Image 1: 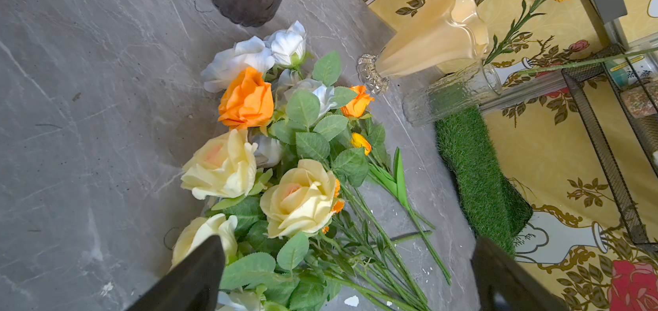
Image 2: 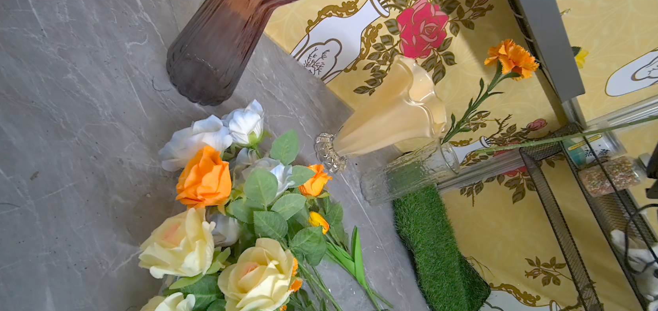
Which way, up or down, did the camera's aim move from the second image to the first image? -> Down
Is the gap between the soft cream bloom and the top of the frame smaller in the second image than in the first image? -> No
